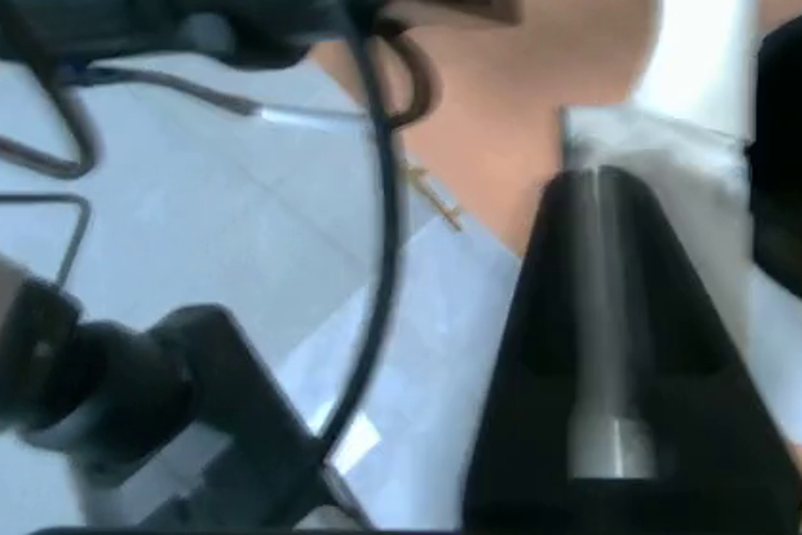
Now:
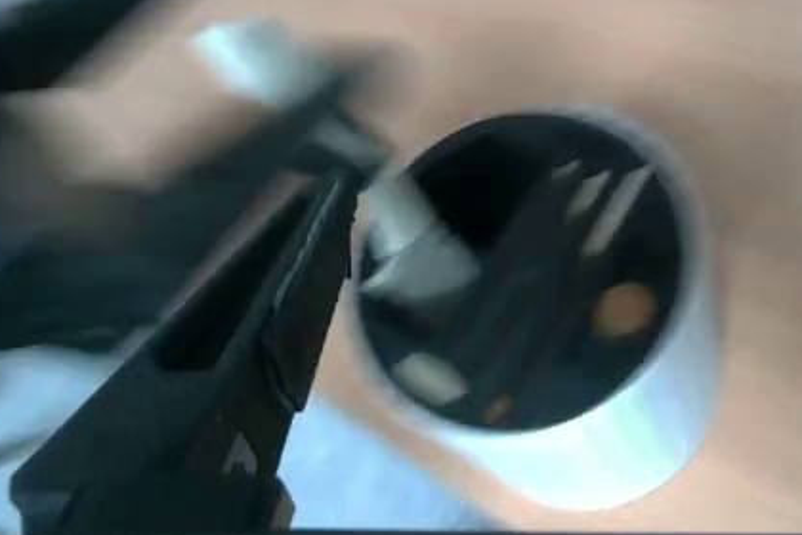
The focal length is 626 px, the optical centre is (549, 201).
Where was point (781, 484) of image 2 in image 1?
out of view
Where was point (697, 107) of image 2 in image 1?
out of view
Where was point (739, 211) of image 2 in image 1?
out of view
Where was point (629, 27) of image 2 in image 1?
out of view
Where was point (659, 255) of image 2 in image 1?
out of view
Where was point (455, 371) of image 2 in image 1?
out of view
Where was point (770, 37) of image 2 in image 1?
out of view
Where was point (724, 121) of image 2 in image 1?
out of view
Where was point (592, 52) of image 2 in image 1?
out of view
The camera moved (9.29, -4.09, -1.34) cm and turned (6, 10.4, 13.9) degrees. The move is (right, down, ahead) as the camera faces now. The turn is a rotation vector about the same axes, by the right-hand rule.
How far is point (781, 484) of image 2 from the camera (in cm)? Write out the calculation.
Same point in image 1: out of view, so can't triangulate
Depth by eye ~ 36.4 cm
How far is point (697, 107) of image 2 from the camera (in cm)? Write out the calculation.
Same point in image 1: out of view, so can't triangulate
Depth by eye ~ 52.3 cm
